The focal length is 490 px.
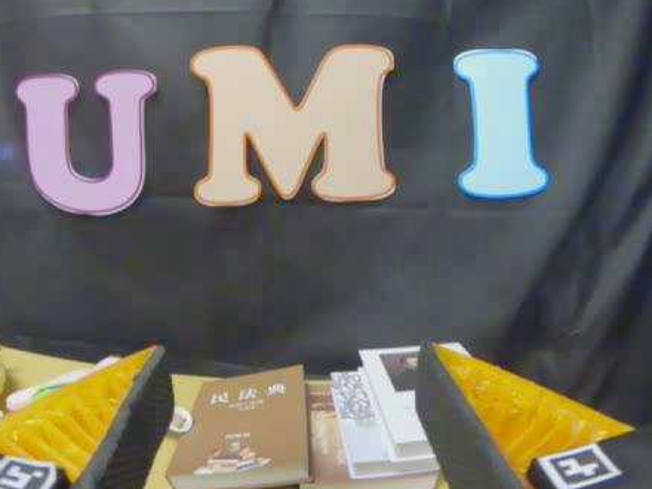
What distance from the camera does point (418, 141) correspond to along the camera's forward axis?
2.841 feet

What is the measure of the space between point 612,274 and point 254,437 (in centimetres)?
76.2

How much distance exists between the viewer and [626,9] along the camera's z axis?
29.86 inches

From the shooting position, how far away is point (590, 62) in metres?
0.808

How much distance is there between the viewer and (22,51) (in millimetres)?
789

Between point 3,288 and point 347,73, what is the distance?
0.890 metres

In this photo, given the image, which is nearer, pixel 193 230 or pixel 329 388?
pixel 329 388

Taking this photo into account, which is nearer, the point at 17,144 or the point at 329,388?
the point at 329,388

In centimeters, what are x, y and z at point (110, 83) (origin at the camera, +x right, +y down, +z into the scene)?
(-41.6, -34.3, 82.0)

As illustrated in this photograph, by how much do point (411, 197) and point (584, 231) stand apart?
1.218ft

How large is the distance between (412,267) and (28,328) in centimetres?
82.9

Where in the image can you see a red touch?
[64,380]

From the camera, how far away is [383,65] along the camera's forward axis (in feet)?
2.728

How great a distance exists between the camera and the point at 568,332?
35.84 inches

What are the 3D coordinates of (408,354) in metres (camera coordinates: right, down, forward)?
(0.125, 0.196, 0.722)

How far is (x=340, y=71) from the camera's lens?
834mm

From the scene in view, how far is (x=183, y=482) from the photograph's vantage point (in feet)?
1.627
